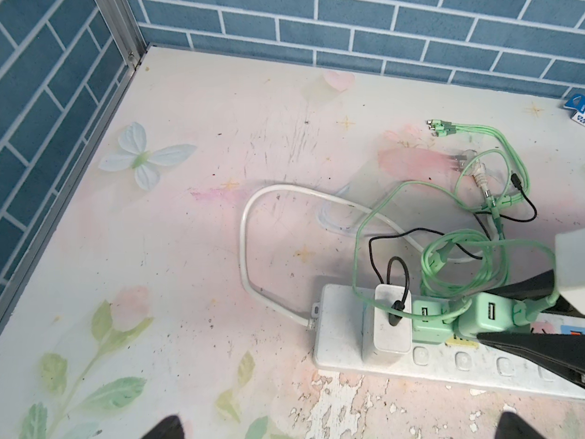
Input: Which half of the photo could be discarded by mistake without losing the white adapter at (383, 323), right or left?
Output: left
Input: From the camera's view, to sweep the power strip at (464, 363) away from the gripper, do you sweep to the left?
Output: no
Input: Suppose a toy car drives from the green adapter at (427, 325) straight to the photo's left side. Does it have to cross the middle of the photo?
Output: yes
Input: To tow the green adapter at (427, 325) further from the centre of the photo, which side of it should the rope be tied to, right or left?
Output: right
